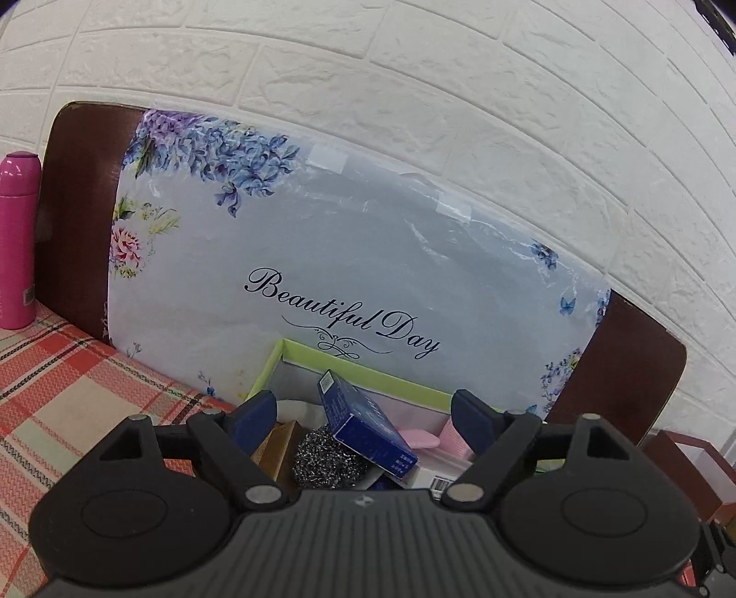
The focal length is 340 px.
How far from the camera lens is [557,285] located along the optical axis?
275 millimetres

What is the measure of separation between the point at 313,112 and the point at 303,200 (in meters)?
0.08

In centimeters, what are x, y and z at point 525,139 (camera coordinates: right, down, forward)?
(14.6, -15.4, 25.5)

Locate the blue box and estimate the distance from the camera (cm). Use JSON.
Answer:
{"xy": [363, 425], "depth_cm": 18.8}

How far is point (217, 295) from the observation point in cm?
28.5

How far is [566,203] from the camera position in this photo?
0.27 m

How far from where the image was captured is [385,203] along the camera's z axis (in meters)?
0.26

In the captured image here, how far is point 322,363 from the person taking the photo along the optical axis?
29.4cm

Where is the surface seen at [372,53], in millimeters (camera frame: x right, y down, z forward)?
(8, -223, 235)

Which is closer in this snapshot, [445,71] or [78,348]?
[445,71]

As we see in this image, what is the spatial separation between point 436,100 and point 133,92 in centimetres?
30.6

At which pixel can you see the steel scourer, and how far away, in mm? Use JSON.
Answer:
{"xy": [321, 455], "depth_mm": 190}

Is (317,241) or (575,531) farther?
(317,241)

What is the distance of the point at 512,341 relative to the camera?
0.29m

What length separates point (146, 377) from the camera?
0.969 ft

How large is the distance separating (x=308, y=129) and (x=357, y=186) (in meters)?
0.07

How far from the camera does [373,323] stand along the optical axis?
0.29m

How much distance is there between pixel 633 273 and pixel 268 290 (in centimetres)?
38.2
